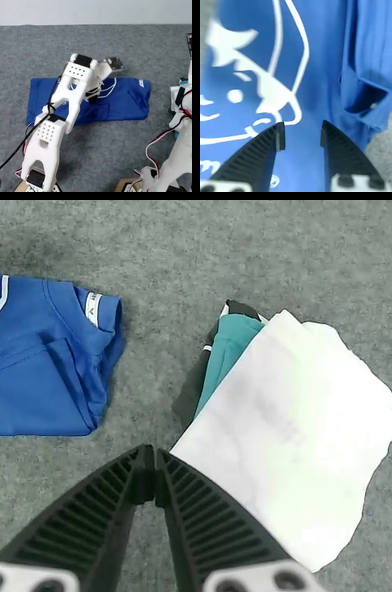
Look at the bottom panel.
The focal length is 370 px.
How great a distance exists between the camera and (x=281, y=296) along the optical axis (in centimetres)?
37.5

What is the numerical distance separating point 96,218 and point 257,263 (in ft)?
0.527

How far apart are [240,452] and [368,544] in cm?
17.3

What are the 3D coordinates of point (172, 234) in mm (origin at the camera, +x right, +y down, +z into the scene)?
(-23, -155, 355)

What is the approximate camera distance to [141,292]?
1.108 ft

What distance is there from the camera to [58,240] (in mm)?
327

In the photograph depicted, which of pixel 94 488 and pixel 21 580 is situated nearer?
pixel 21 580

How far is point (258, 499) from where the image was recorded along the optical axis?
281 mm

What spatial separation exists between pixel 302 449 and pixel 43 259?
274mm

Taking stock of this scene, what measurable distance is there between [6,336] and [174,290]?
0.152 metres

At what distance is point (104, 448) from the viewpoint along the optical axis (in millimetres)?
309

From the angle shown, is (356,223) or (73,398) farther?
(356,223)

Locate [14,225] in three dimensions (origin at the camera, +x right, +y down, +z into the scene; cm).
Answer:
(-16.0, -15.1, 32.0)

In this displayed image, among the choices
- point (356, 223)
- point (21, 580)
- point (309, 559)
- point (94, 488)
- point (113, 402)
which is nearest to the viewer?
point (21, 580)

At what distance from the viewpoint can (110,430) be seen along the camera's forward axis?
1.024 ft

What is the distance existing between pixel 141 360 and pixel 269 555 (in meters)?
0.262

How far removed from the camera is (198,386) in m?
0.317

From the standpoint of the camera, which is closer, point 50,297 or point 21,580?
point 21,580

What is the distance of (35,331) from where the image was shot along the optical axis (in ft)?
0.984

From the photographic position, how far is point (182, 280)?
1.149ft

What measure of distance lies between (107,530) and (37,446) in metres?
0.231

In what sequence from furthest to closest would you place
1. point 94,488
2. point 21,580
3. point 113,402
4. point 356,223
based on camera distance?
1. point 356,223
2. point 113,402
3. point 94,488
4. point 21,580

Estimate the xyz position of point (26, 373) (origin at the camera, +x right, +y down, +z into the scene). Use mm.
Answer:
(-138, -18, 295)
